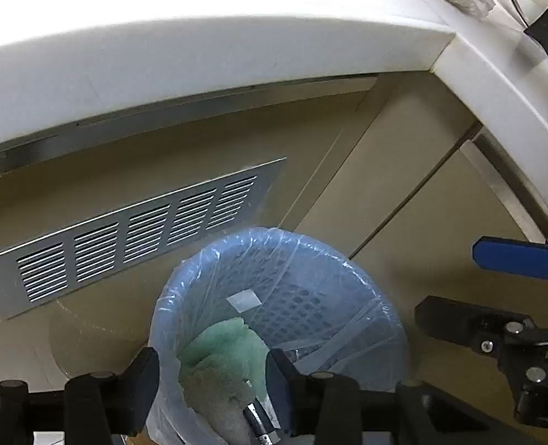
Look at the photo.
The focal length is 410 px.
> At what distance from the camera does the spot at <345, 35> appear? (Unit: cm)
18.3 centimetres
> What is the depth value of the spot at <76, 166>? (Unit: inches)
7.1 inches
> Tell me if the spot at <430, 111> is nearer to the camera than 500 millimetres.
yes
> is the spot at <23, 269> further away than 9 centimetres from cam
yes
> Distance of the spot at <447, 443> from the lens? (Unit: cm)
6.5 centimetres
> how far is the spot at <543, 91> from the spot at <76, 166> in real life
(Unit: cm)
36.8 centimetres
